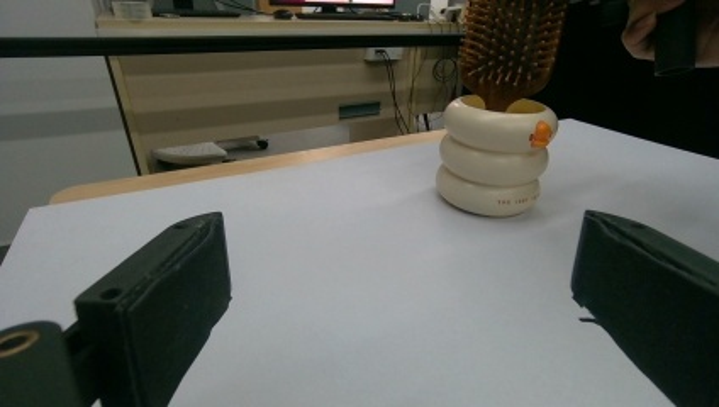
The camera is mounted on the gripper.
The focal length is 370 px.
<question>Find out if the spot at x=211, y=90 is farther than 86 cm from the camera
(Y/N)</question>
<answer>Y</answer>
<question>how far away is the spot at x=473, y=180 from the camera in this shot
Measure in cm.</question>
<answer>Maybe 33.9 cm.</answer>
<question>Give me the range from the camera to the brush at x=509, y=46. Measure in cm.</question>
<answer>Approximately 31.9 cm.</answer>
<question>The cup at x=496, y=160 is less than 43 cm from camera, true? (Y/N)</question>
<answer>Y</answer>
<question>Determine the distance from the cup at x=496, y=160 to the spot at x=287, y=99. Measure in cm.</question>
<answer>129.0 cm or so.</answer>
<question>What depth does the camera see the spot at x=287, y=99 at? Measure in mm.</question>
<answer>Maybe 1483 mm.</answer>
